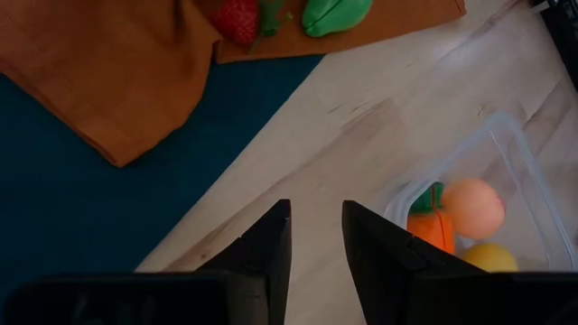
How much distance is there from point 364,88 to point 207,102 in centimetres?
14.4

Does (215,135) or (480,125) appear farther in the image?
(480,125)

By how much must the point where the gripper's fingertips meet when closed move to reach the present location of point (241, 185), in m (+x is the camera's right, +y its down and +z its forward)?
(-0.045, -0.005, 0.095)

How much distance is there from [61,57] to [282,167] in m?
0.146

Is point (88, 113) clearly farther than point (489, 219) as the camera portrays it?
No

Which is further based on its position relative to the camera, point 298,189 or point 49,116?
point 298,189

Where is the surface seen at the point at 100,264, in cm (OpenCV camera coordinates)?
(-10.6, 5.5, 16.1)

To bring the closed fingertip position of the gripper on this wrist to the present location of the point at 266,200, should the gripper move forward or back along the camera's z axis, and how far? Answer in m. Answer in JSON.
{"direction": "forward", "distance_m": 0.102}

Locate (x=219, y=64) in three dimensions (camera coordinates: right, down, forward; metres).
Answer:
(-0.051, -0.071, 0.206)

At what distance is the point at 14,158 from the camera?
0.493 ft

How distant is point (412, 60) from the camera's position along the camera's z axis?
300mm

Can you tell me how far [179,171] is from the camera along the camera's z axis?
18.5 centimetres

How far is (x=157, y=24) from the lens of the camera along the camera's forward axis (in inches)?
7.15

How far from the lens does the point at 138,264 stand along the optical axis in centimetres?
16.9

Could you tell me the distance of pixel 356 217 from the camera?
0.290ft

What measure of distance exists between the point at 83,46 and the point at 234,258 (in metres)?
0.167

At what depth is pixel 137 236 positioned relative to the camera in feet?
0.559

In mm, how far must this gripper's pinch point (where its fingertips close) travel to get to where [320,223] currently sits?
122

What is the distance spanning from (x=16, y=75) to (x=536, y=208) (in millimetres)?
513

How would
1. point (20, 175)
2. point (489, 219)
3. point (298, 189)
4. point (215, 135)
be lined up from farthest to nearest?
1. point (489, 219)
2. point (298, 189)
3. point (215, 135)
4. point (20, 175)

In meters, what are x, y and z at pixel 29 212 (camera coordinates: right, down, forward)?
(-0.136, 0.024, 0.150)

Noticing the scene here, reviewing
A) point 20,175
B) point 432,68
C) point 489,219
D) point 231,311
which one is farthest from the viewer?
point 432,68

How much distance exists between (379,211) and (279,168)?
3.97 inches

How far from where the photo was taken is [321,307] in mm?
219

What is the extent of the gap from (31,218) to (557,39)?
2.181ft

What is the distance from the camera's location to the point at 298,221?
0.220 meters

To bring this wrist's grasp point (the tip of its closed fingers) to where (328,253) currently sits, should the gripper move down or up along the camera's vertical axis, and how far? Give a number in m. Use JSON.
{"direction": "down", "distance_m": 0.049}
